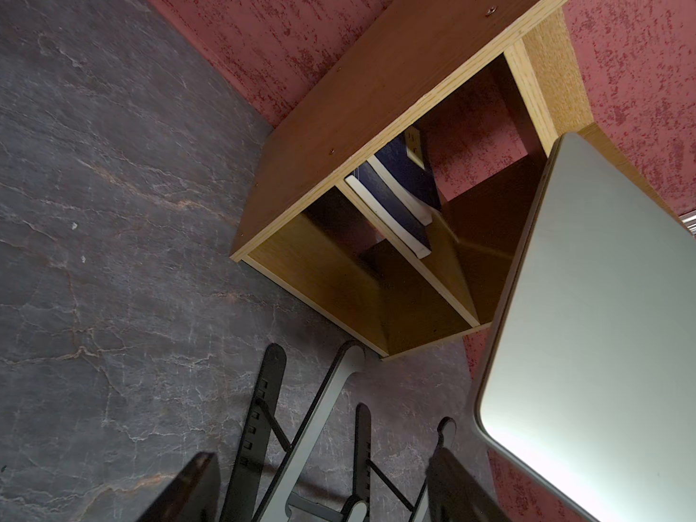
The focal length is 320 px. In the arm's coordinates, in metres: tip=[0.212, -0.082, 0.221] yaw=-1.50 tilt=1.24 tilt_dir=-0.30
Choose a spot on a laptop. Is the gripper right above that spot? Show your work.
Laptop: at (628, 389)
Spot straight below the gripper: (88, 497)
Offset right in the image ≈ 0.148 m
Offset up in the image ≈ 0.038 m
Image right, in the arm's axes = (cos(yaw), sin(yaw)) = (cos(-1.50), sin(-1.50)) = (0.071, -0.997)
Image up, in the arm's axes = (-sin(yaw), cos(yaw)) = (0.997, 0.071)
Move = offset right * image right + offset up * image up = 0.148 * (0.071, -0.997) + 0.038 * (0.997, 0.071) = (0.048, -0.145) m
Goal = tip + move = (0.212, -0.082) + (0.048, -0.145) = (0.260, -0.227) m
Distance to move = sqrt(0.048^2 + (-0.145)^2) = 0.153 m
Lined up (within 0.02 m)? 0.153 >= 0.02, so no
